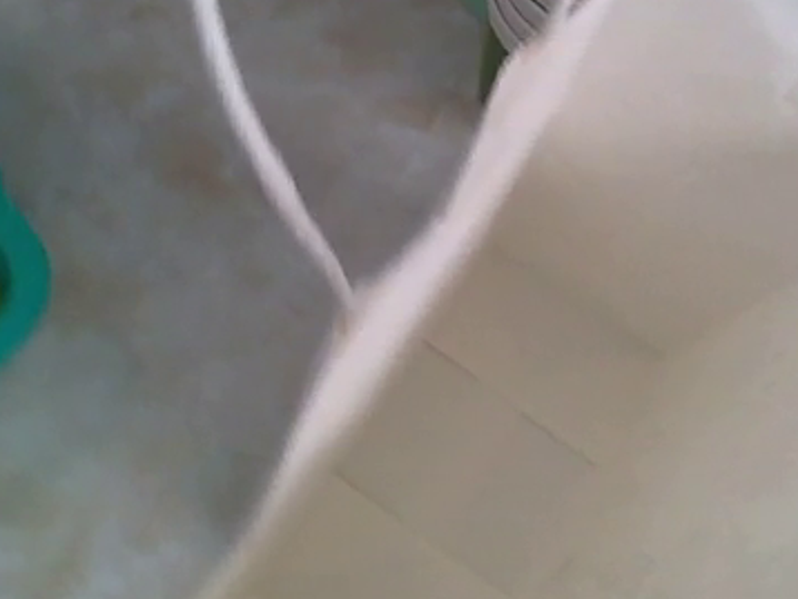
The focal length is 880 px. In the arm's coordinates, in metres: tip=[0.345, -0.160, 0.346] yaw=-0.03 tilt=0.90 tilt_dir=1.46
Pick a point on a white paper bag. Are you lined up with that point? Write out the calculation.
White paper bag: at (725, 270)
Where the gripper would land if lowered straight down: (338, 576)
Error right in the image: about 0.143 m
Error up in the image: about 0.108 m
Image right, in the arm's axes = (cos(yaw), sin(yaw)) = (cos(-0.03), sin(-0.03)) = (1.000, -0.030)
Image up, in the arm's axes = (-sin(yaw), cos(yaw)) = (0.030, 1.000)
Move = error right * image right + error up * image up = 0.143 * (1.000, -0.030) + 0.108 * (0.030, 1.000) = (0.146, 0.104) m
New position = tip + move = (0.345, -0.160) + (0.146, 0.104) = (0.491, -0.056) m
Distance to move = sqrt(0.146^2 + 0.104^2) = 0.179 m
Lined up (within 0.02 m)? 0.179 >= 0.02, so no
